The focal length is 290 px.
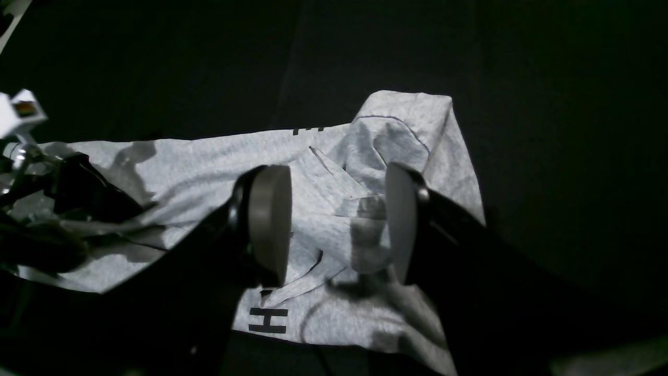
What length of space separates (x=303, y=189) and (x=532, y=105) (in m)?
0.236

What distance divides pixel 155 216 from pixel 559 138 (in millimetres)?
402

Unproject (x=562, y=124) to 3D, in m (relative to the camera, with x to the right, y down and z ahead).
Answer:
(0.214, -0.061, 0.267)

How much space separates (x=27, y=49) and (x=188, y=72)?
32.3 centimetres

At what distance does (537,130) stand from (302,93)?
0.241 m

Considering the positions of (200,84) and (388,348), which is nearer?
(388,348)

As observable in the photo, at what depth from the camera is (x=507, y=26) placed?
0.312m

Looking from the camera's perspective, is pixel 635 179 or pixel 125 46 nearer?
pixel 635 179

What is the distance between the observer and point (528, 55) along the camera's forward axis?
0.973 feet

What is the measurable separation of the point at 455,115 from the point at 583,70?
0.436ft

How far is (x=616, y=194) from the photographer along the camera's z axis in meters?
0.240

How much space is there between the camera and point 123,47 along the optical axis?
16.18 inches

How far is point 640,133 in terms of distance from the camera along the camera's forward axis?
0.253 metres

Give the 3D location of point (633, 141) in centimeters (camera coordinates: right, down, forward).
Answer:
(26.7, -4.2, 25.1)

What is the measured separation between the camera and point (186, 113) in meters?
0.345

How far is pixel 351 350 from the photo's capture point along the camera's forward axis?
237 millimetres

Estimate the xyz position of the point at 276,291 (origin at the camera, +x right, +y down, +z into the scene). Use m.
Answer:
(-0.051, 0.090, 0.252)

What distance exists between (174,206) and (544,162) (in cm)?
36.0

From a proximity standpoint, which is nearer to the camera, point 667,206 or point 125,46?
point 667,206

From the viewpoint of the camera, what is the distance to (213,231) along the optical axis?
67mm

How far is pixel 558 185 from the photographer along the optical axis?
9.84 inches
